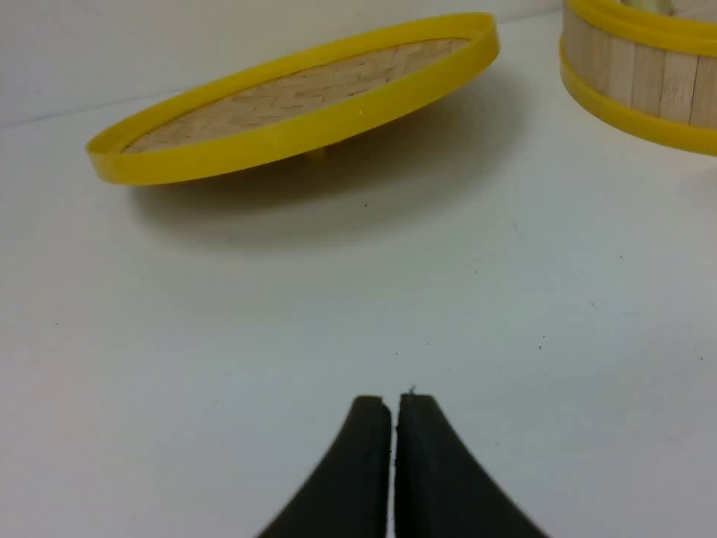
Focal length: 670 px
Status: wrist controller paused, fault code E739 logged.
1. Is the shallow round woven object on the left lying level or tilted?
It is tilted, with one side raised off the surface.
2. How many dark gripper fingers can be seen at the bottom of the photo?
There are two dark gripper fingers.
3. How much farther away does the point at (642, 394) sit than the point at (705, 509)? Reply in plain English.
Approximately 41 mm.
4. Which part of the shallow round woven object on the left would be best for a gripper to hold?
Its yellow outer edge
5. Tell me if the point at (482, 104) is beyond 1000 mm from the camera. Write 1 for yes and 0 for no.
0
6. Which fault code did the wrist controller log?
The wrist controller logged fault code E739.
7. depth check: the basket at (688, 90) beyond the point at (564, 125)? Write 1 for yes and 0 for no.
0
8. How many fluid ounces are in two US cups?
16 fluid ounces
